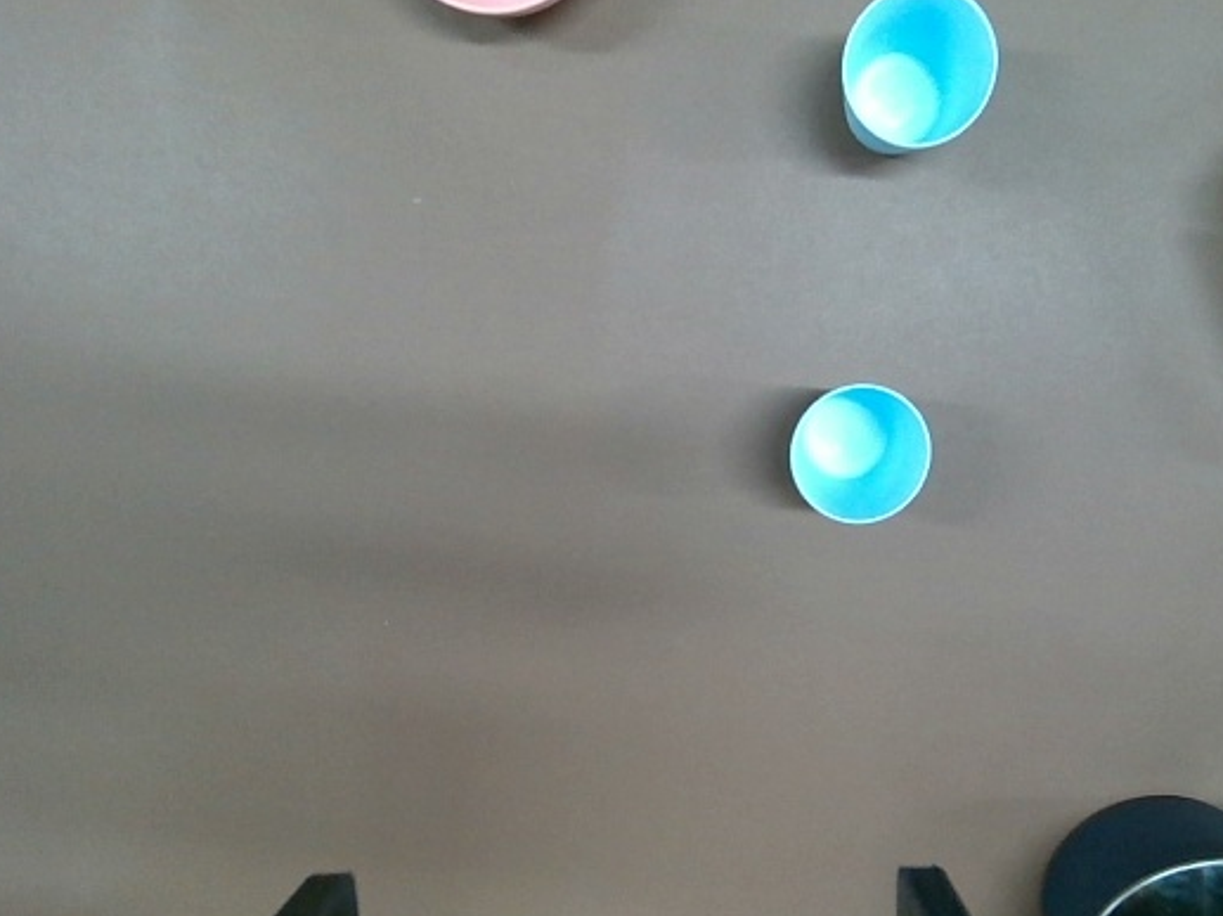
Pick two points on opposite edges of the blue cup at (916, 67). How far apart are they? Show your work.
Physical span ≈ 8.2 cm
Endpoints: (843, 67), (997, 67)
Apparent span = 997 - 843 = 154 px
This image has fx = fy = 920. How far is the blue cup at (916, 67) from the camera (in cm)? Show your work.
Distance = focal length × physical span / apparent span = 920 × 8.2 / 154 = 49.0 cm
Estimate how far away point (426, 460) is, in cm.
60.4
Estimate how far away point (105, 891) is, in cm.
70.8
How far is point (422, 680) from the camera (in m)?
0.643
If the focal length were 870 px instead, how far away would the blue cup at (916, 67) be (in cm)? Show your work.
Distance = focal length × physical span / apparent span = 870 × 8.2 / 154 = 46.3 cm
